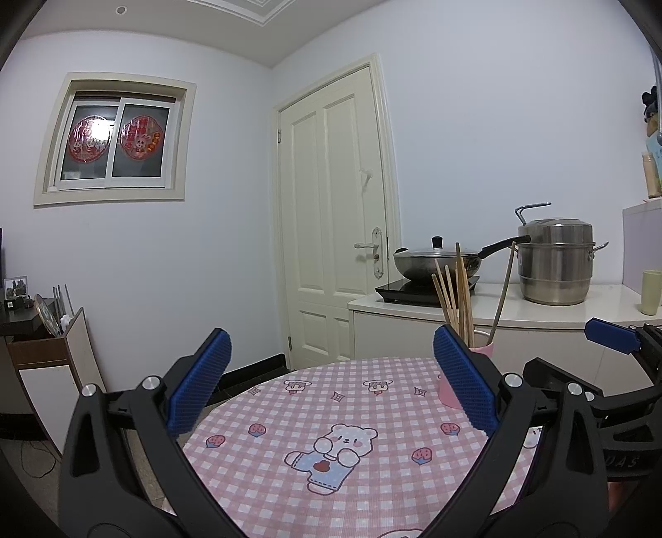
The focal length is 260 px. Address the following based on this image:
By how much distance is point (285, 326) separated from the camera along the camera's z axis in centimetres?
182.0

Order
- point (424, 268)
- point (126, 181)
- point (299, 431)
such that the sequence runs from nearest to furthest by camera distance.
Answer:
point (299, 431), point (424, 268), point (126, 181)

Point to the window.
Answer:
[116,141]

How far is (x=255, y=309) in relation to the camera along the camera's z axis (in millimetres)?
1715

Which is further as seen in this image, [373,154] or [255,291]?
[255,291]

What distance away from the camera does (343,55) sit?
1.301 metres

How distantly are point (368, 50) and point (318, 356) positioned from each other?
2.002m

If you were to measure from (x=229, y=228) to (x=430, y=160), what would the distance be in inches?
49.98

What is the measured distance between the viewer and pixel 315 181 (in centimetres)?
153.6

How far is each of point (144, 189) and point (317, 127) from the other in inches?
44.76

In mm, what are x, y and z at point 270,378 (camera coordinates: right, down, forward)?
(-455, 887, 1661)

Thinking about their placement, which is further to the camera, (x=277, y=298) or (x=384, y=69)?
(x=277, y=298)

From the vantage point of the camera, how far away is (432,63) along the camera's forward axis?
0.958 m

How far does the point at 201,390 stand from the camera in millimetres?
79

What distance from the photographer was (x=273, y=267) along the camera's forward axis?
1827 mm

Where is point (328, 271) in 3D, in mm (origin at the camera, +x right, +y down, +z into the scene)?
(-28, 92, 1513)

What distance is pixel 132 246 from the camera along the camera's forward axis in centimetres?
111.2

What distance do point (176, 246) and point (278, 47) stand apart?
1.709 meters
